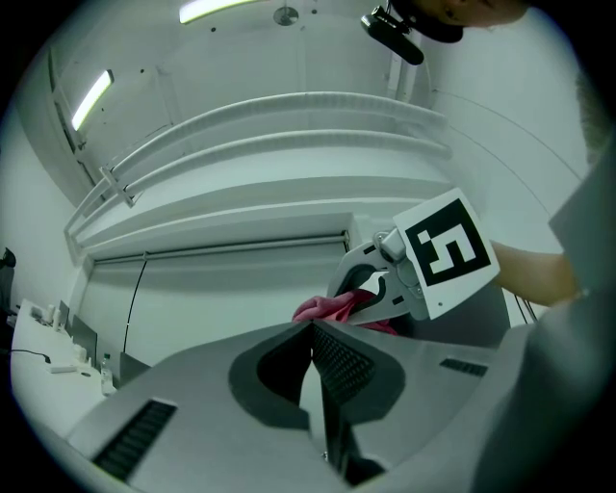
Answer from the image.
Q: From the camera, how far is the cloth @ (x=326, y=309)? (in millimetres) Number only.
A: 162
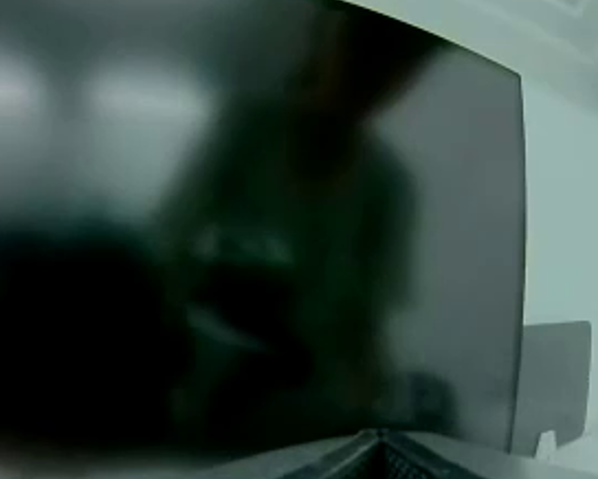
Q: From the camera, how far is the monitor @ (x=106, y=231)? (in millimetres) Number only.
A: 131
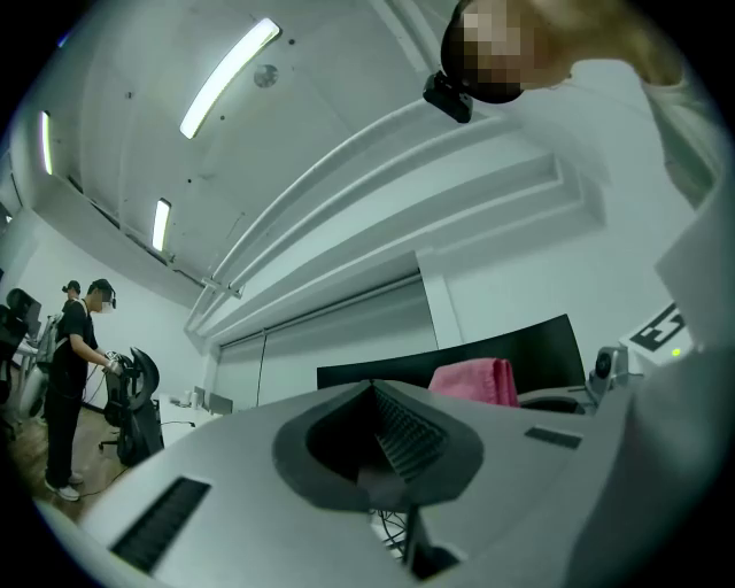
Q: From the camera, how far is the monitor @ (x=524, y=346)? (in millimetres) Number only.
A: 259
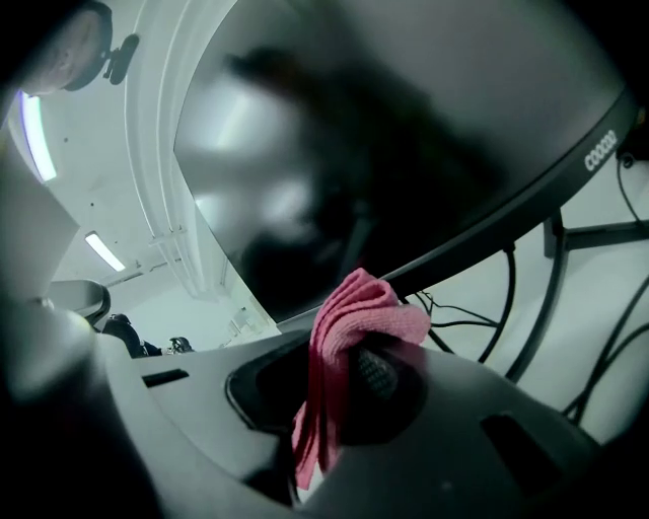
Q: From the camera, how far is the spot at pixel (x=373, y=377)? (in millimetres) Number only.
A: 70
